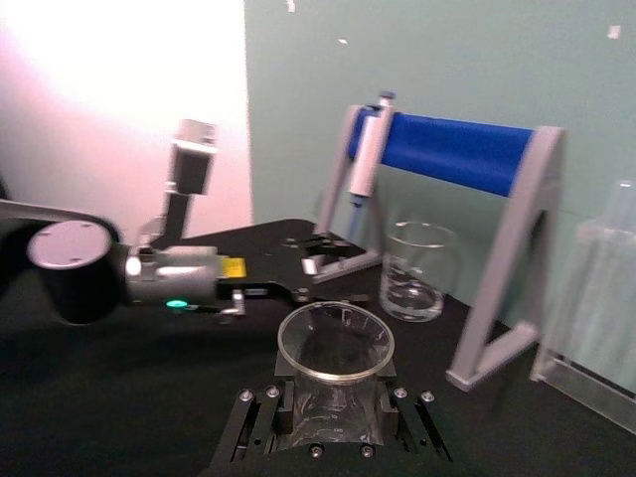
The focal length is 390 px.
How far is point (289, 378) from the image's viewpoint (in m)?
0.151

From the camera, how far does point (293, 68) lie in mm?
819

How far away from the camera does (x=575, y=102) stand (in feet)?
1.351

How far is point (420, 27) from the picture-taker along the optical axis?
549 millimetres

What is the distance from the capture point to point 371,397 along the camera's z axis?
0.152 metres

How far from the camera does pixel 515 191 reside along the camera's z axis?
37.5 cm

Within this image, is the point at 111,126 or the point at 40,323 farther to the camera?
the point at 111,126

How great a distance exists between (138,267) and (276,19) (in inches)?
27.49

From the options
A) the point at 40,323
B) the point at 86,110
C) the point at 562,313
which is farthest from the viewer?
the point at 86,110

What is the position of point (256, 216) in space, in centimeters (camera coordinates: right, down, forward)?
(-16.9, -6.5, 112.4)

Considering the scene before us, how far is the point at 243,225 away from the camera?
1152mm

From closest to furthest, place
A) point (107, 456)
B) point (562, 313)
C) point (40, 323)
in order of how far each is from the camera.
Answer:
point (107, 456)
point (562, 313)
point (40, 323)

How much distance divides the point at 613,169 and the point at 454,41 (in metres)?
0.253

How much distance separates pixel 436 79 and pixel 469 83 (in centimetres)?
5.4

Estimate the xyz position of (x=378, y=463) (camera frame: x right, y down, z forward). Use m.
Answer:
(0.017, 0.060, 0.104)

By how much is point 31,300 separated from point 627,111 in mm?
770

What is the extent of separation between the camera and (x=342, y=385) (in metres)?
0.148

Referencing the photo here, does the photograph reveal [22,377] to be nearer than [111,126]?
Yes

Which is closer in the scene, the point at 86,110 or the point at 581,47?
the point at 581,47

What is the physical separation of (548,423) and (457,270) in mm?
249

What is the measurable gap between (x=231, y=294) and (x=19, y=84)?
0.732m

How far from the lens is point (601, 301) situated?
0.424 meters

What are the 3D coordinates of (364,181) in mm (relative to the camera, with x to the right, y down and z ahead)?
(63, -75, 513)
